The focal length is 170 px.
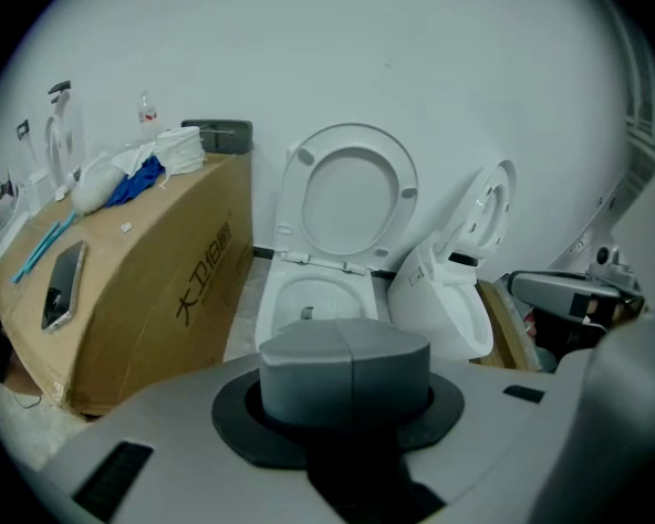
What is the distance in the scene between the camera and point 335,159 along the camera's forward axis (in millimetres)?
346

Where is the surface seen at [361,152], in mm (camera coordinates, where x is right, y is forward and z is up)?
(73, 327, 246)

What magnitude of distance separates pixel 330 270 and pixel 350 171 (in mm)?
321

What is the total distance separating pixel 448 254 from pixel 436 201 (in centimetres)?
27.1

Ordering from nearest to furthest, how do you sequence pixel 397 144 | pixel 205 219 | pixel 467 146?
pixel 397 144 → pixel 205 219 → pixel 467 146

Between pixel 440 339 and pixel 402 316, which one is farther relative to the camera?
pixel 402 316

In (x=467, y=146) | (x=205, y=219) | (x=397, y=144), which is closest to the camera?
(x=397, y=144)

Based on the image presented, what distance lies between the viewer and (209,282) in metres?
0.449

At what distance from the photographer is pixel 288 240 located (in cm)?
48.1

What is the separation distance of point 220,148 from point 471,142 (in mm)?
942

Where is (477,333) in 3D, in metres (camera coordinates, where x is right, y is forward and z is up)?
(0.754, 0.625, -0.366)

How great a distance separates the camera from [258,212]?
2.520ft

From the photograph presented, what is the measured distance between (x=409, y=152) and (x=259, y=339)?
81.1 centimetres

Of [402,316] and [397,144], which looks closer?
[397,144]

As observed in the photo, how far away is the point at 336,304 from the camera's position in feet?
2.042

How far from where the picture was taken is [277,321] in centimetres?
45.5

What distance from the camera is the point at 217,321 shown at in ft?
1.754

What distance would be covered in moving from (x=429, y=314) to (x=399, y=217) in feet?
1.713

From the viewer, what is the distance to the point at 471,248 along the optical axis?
0.618 meters

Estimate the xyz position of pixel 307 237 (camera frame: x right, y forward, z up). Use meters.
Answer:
(-0.058, 0.463, 0.070)

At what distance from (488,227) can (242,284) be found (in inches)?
51.62

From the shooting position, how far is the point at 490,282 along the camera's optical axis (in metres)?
1.235

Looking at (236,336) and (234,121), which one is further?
(236,336)
